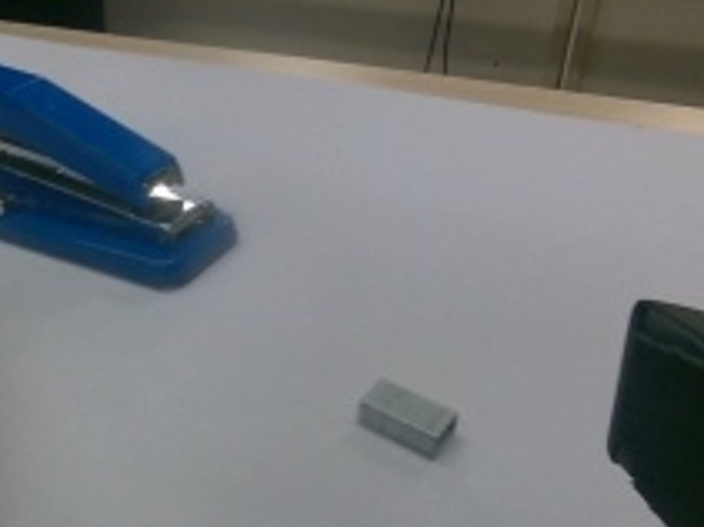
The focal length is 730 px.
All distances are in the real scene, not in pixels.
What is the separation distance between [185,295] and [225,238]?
0.035 m

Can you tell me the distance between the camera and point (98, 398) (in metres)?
0.208

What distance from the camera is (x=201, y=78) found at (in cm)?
45.2

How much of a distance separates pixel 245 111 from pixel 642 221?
8.24 inches

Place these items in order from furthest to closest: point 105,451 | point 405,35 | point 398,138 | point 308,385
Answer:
point 405,35, point 398,138, point 308,385, point 105,451

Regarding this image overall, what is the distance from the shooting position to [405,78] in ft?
1.724

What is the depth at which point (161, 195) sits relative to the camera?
266 mm

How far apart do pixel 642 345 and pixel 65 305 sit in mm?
204

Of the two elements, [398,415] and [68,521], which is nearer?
[68,521]

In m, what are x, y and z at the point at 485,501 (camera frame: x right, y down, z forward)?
(0.032, 0.060, 0.188)

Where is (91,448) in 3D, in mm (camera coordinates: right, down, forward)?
(-72, 52, 191)

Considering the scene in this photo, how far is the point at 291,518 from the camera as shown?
178 mm

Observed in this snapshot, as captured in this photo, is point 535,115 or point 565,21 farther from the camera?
point 565,21

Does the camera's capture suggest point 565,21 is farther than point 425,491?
Yes

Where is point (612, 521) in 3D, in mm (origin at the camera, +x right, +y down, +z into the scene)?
(61, 62, 186)

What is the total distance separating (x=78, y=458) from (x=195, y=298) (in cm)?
8.0

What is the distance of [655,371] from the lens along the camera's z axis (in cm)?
9.1

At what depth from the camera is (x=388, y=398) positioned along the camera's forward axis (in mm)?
208

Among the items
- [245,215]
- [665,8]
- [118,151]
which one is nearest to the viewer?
[118,151]

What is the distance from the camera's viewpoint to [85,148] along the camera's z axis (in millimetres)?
262

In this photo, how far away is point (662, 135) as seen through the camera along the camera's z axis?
38.9 cm

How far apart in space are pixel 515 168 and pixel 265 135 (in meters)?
0.124

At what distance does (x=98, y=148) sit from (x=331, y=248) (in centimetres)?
9.7
